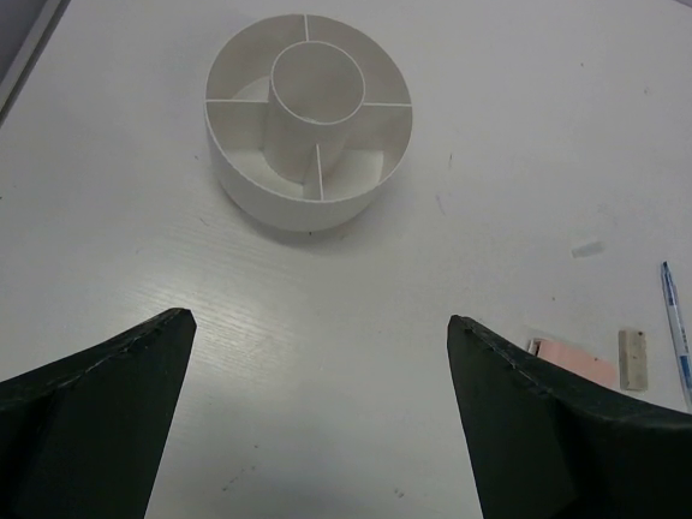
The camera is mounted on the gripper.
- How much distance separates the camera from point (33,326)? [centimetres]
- 34.1 cm.
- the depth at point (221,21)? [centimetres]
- 43.8 cm.
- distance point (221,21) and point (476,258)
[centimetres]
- 32.2 cm.
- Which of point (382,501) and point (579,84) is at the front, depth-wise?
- Point (382,501).
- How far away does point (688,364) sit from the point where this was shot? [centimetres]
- 44.8 cm.
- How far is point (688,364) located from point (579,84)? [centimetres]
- 30.4 cm.
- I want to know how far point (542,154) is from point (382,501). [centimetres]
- 35.9 cm.
